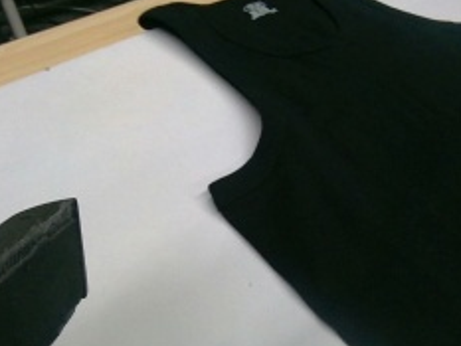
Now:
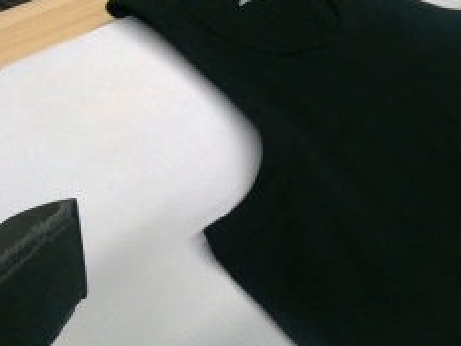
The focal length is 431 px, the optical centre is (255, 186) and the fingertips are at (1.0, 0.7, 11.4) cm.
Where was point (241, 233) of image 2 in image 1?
[241, 190]
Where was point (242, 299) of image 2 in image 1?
[238, 241]
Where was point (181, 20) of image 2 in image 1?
[200, 31]
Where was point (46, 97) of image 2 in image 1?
[85, 89]
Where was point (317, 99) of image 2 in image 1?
[313, 91]
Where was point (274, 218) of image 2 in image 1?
[269, 178]
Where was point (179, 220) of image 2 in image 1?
[189, 180]
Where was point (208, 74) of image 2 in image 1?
[221, 72]
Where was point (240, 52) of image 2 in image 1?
[249, 55]
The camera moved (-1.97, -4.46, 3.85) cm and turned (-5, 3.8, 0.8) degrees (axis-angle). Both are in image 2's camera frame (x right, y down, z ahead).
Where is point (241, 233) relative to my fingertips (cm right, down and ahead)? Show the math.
In image 1: (241, 190)
Lens distortion: small
With the camera's turn undone = (241, 190) rotated by (5, -3.8, -0.8) degrees = (212, 153)
Disparity in y = 153 - 233 = -80 px
Pixels from centre = 153 - 186 = -33 px
Depth = (focal length * move down - pixels from centre * move ahead) / disparity = (431 * (-4.46) - (-33) * 3.85) / (-80) = (-1922.26 - (-127.05)) / (-80) = -1795.21 / (-80) = 22.4 cm
Right of the camera = (x - centre x) * depth / focal length = (241 - 255) * 22.4 / 431 = -0.7 cm
Down from the camera = (y - centre y) * depth / focal length = (233 - 186) * 22.4 / 431 = 2.4 cm
Offset = (right, down, depth) - fingertips = (-0.7, 2.4, 22.4) - (1.0, 0.7, 11.4) = (-1.7, 1.7, 11.0) cm
Between the fingers? no
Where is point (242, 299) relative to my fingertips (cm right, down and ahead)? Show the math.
In image 1: (238, 241)
Lens distortion: small
With the camera's turn undone = (238, 241) rotated by (5, -3.8, -0.8) degrees = (210, 204)
Disparity in y = 204 - 299 = -95 px
Pixels from centre = 204 - 186 = 18 px
Depth = (focal length * move down - pixels from centre * move ahead) / disparity = (431 * (-4.46) - 18 * 3.85) / (-95) = (-1922.26 - 69.3) / (-95) = -1991.56 / (-95) = 21.0 cm
Right of the camera = (x - centre x) * depth / focal length = (242 - 255) * 21.0 / 431 = -0.6 cm
Down from the camera = (y - centre y) * depth / focal length = (299 - 186) * 21.0 / 431 = 5.5 cm
Offset = (right, down, depth) - fingertips = (-0.6, 5.5, 21.0) - (1.0, 0.7, 11.4) = (-1.6, 4.8, 9.6) cm
Between the fingers? no
